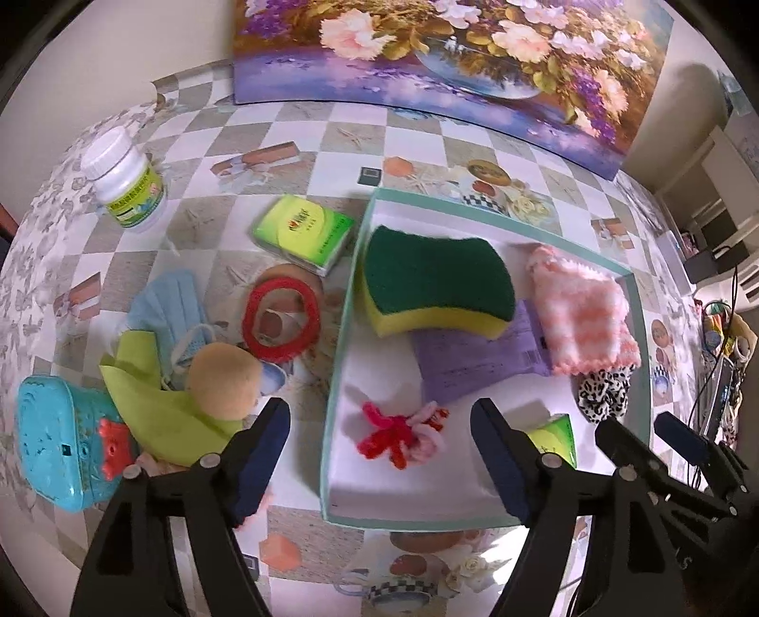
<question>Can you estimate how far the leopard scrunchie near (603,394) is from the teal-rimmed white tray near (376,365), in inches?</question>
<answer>7.6</answer>
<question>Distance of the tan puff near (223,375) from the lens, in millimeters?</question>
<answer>161</answer>
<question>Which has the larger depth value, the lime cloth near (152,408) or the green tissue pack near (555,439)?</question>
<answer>green tissue pack</answer>
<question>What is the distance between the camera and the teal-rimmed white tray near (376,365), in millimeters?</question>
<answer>195</answer>
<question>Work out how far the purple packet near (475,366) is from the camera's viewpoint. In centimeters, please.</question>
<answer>18.2</answer>
